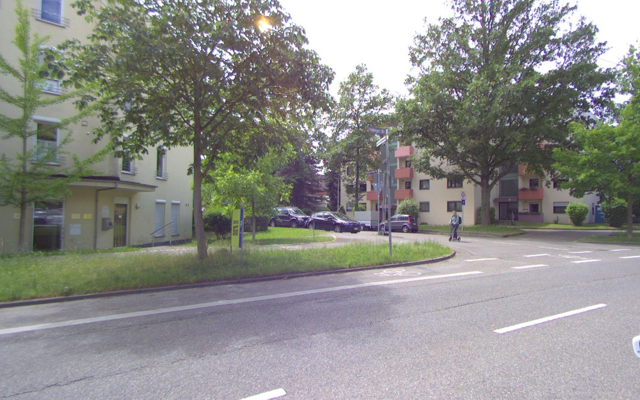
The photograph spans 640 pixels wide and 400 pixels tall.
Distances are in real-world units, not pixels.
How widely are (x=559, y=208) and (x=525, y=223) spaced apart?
674 cm

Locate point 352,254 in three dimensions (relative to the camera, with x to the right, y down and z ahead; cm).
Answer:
(98, 158, 1026)

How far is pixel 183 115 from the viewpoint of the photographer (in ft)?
31.0

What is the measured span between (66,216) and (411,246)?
14448 millimetres

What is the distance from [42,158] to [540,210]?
4399 cm

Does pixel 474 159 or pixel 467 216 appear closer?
pixel 474 159

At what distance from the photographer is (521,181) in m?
40.8

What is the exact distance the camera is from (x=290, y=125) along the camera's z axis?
10599 millimetres

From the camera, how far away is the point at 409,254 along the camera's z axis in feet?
36.2

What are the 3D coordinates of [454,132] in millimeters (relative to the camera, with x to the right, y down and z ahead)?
(11201, -5389, 28538)

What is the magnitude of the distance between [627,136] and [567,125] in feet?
10.9

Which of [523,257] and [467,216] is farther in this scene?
[467,216]

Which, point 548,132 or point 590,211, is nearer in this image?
point 548,132

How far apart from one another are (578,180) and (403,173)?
77.3 feet

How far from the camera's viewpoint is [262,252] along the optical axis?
977 cm

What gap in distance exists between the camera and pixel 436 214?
41.6m

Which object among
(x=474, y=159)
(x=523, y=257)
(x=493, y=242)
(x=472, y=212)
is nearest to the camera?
(x=523, y=257)

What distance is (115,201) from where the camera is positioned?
1698 centimetres

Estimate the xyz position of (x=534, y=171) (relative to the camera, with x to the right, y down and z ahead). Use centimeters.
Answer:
(2030, -256, 3245)

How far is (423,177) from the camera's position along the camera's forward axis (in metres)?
43.1

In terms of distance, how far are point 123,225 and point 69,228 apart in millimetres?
2862

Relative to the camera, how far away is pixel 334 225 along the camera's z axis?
22.6m

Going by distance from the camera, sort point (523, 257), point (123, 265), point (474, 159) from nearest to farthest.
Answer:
1. point (123, 265)
2. point (523, 257)
3. point (474, 159)
